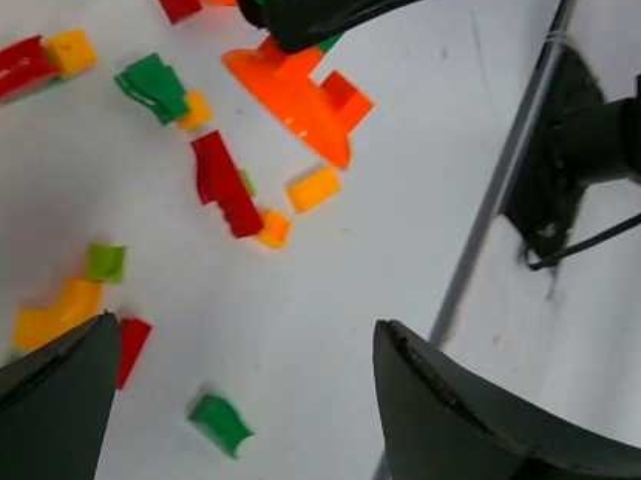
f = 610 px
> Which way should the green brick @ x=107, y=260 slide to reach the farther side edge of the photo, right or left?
right
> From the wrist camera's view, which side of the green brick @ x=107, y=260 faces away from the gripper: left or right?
left
